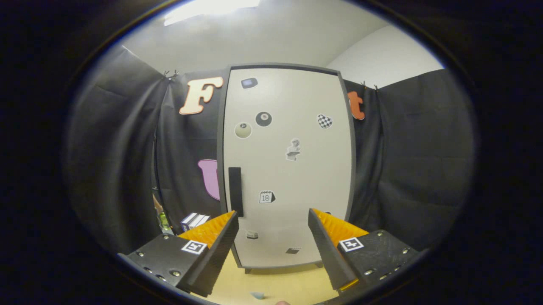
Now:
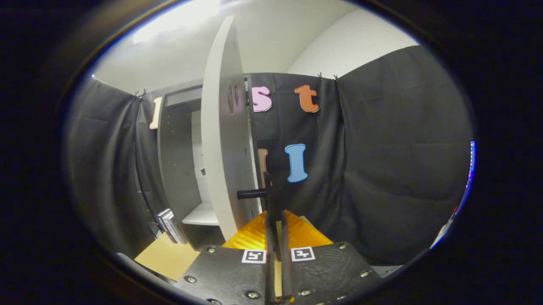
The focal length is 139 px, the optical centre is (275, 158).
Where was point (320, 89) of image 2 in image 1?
[364, 97]
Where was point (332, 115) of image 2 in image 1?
[375, 124]
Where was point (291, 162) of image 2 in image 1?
hidden
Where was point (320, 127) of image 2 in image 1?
[365, 135]
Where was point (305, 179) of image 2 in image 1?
hidden
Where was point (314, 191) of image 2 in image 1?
[352, 197]
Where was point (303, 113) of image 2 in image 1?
[352, 119]
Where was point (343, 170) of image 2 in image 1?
[379, 178]
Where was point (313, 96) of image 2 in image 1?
[360, 104]
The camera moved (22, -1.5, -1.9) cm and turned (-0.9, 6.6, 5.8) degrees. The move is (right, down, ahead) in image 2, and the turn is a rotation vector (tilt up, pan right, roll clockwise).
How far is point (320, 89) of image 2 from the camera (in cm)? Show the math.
In image 1: (364, 97)
Lens distortion: too large to triangulate
Depth by eye ≈ 99.9 cm
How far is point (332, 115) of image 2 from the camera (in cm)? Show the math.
In image 1: (375, 124)
Lens distortion: too large to triangulate
Depth by eye ≈ 100.3 cm
